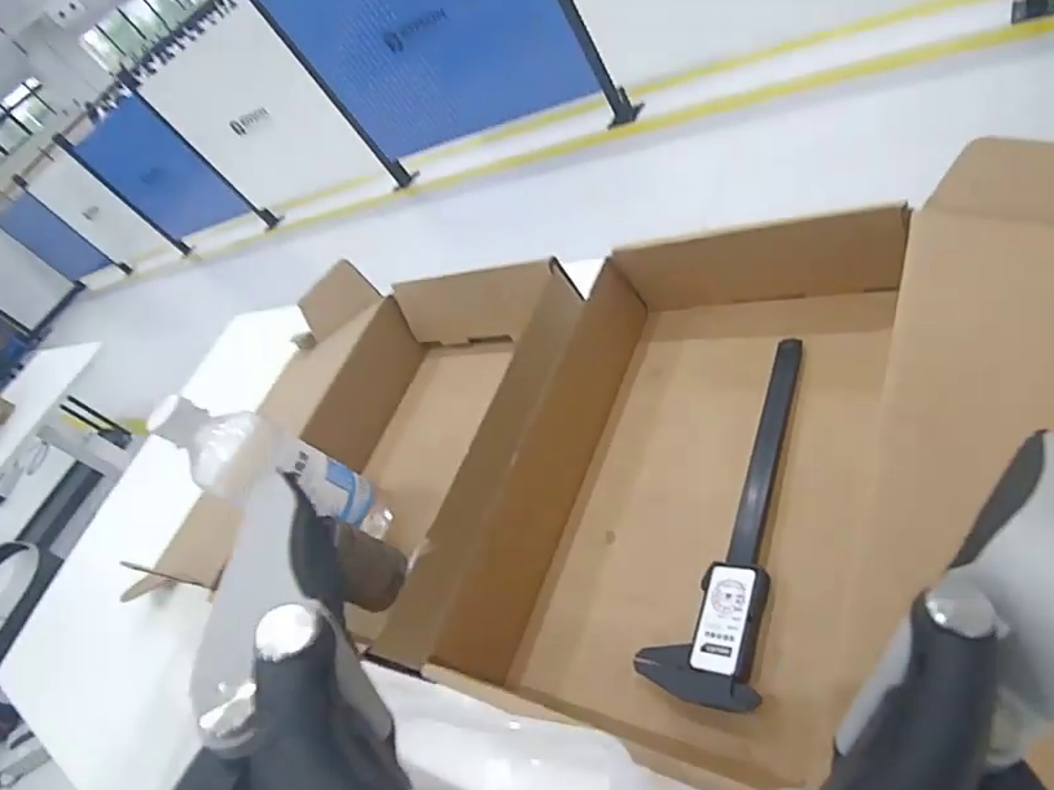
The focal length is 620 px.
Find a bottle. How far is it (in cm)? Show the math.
Location: (232, 450)
Edges: (146, 421), (390, 512)
Size in the image = √((390 − 146)² + (512 − 421)²) = 260 px
True size ≈ 18.2 cm
Distance = focal length × true size ÷ size in the image = 620 × 18.2 ÷ 260 = 43.4 cm
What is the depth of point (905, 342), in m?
0.303
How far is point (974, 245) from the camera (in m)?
0.324
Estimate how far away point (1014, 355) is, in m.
0.286
